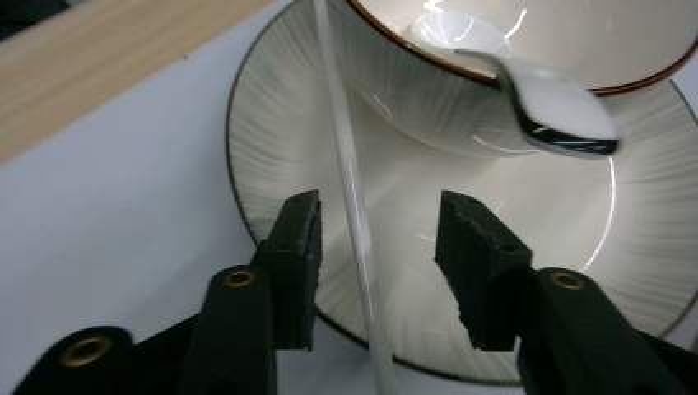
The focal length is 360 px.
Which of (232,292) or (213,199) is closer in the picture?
(232,292)

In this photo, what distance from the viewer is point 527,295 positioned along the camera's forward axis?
7.0 cm

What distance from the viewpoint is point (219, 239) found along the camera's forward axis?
14.2 cm

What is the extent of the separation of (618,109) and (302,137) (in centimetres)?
10.9

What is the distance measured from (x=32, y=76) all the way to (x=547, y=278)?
253 millimetres

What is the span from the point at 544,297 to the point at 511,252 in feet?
0.033

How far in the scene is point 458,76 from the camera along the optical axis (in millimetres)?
86

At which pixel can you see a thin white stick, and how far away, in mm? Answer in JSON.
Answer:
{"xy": [349, 190], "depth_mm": 145}

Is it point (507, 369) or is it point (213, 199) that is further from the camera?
point (213, 199)

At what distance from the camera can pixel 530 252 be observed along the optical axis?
0.232 ft

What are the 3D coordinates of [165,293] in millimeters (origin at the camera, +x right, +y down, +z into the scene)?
(-69, 36, 133)

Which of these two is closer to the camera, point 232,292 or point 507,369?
point 232,292

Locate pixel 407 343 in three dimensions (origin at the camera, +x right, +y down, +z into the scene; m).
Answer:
(0.018, 0.045, 0.109)

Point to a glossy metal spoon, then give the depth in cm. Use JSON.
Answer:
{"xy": [544, 102], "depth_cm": 6.2}

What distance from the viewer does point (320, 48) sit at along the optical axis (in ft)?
0.541

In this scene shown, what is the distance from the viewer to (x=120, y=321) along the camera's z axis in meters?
0.128

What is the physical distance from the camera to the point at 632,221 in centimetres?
14.0

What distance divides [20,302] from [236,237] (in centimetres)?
7.9

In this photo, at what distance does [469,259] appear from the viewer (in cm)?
8.1
